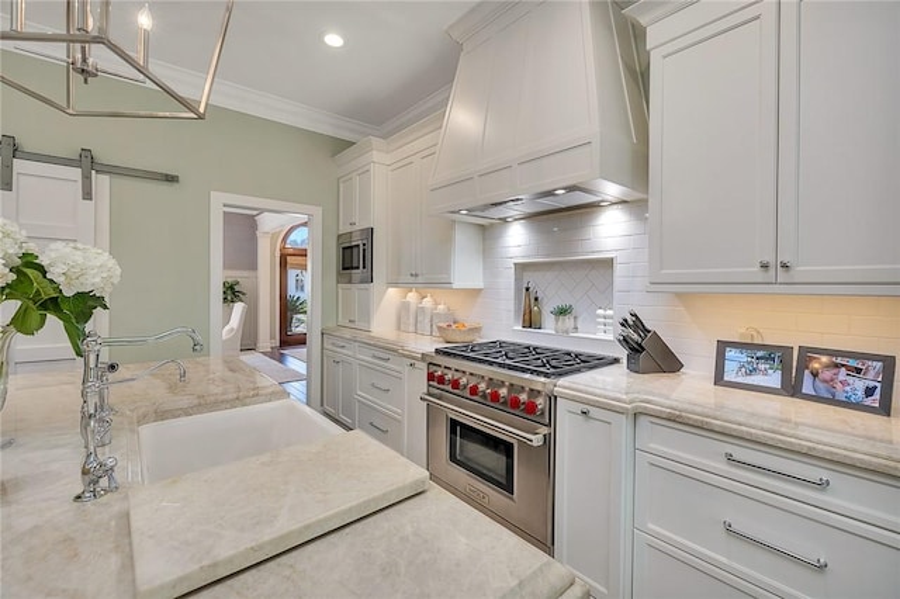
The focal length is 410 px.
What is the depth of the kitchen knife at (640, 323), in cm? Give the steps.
Opposite edges: (629, 311), (647, 335)
True size parallel to the image plane ≈ 15.2 cm
Apparent size = √((647 − 629)² + (335 − 311)²) = 30 px
Distance from the camera = focal length × true size ÷ apparent size = 410 × 15.2 ÷ 30 = 207.7 cm
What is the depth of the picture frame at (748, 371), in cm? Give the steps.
Opposite edges: (715, 363), (792, 371)
True size parallel to the image plane ≈ 31.9 cm
Apparent size = √((792 − 715)² + (371 − 363)²) = 77 px
Distance from the camera = focal length × true size ÷ apparent size = 410 × 31.9 ÷ 77 = 169.9 cm
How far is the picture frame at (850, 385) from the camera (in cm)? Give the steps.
Opposite edges: (794, 374), (893, 386)
True size parallel to the image plane ≈ 35.4 cm
Apparent size = √((893 − 794)² + (386 − 374)²) = 100 px
Distance from the camera = focal length × true size ÷ apparent size = 410 × 35.4 ÷ 100 = 145.1 cm
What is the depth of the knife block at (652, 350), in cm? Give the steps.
Opposite edges: (626, 364), (683, 364)
True size parallel to the image plane ≈ 27.4 cm
Apparent size = 683 − 626 = 57 px
Distance from the camera = focal length × true size ÷ apparent size = 410 × 27.4 ÷ 57 = 197.1 cm
